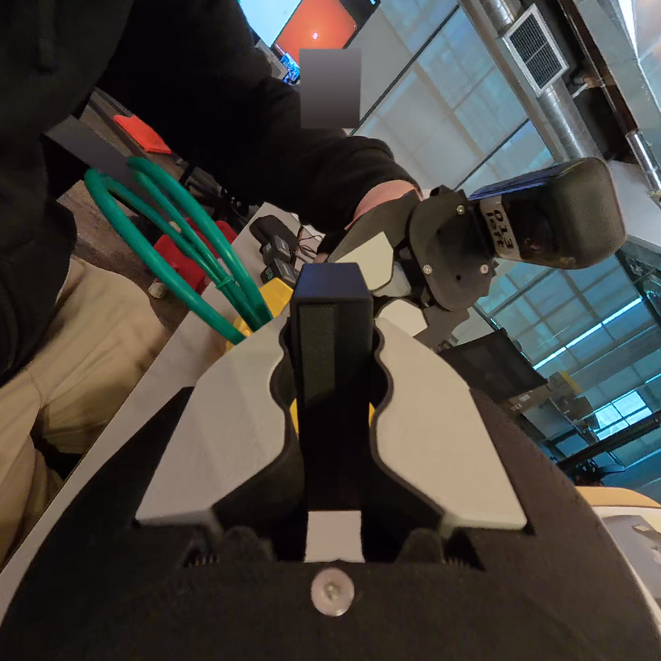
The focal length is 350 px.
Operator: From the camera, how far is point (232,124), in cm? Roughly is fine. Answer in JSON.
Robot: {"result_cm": 35}
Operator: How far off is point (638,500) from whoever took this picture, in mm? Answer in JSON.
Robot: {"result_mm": 473}
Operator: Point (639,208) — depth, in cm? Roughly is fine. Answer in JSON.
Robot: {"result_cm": 379}
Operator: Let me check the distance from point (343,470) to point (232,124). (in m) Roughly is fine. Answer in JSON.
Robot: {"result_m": 0.35}
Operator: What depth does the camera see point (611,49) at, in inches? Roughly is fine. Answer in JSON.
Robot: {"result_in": 107}
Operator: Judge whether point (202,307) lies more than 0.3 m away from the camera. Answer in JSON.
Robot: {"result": false}
